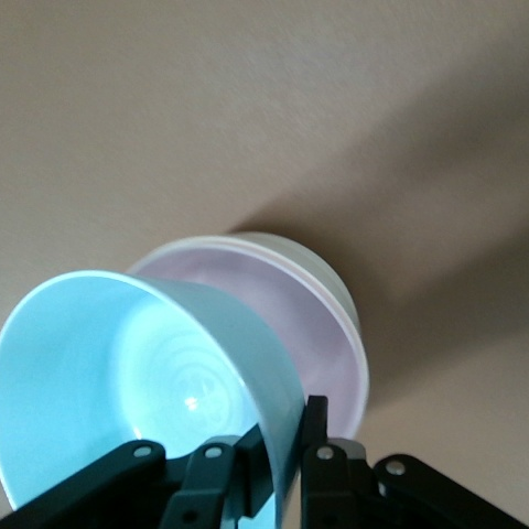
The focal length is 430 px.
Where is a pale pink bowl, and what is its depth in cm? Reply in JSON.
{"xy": [310, 325], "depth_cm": 20.7}
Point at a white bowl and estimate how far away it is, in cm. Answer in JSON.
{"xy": [303, 255], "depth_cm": 19.2}
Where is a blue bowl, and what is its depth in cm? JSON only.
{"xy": [139, 375], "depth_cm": 18.1}
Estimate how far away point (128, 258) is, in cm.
23.4
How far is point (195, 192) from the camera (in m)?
0.21
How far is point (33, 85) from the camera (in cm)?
21.1
